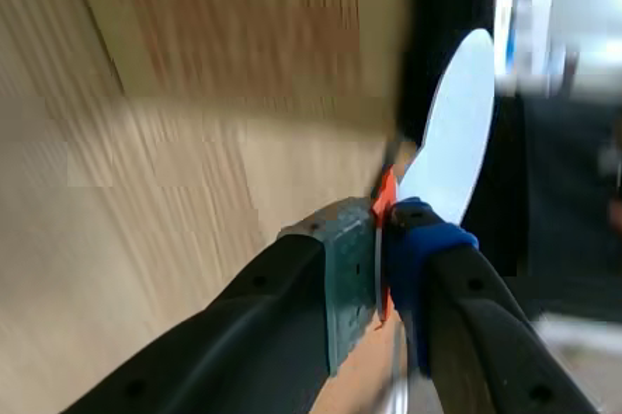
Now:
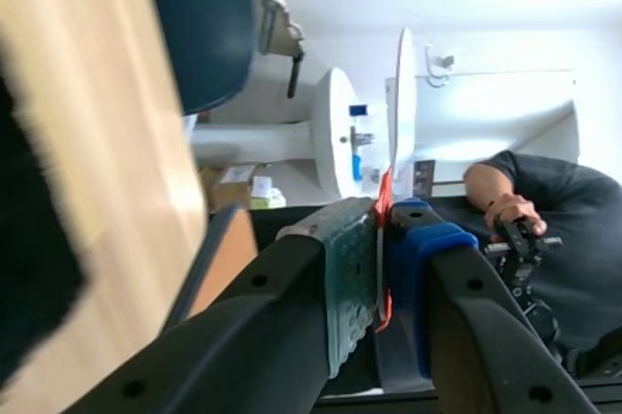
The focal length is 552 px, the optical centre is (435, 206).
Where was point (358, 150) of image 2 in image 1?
[514, 35]
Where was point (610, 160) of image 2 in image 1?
out of view
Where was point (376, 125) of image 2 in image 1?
[540, 5]
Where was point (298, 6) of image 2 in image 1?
out of view
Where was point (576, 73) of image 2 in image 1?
out of view
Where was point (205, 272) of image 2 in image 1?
hidden
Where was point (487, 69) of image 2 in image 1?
out of view
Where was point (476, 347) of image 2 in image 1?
on the gripper
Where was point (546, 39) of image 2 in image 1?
out of view
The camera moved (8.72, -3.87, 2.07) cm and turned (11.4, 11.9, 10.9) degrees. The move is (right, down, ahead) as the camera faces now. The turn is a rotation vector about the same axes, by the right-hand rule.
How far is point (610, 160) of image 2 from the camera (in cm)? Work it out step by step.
Same point in image 1: out of view, so can't triangulate
Estimated depth ≈ 265.4 cm
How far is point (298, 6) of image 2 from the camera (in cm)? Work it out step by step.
Same point in image 1: out of view, so can't triangulate
Estimated depth ≈ 231.1 cm
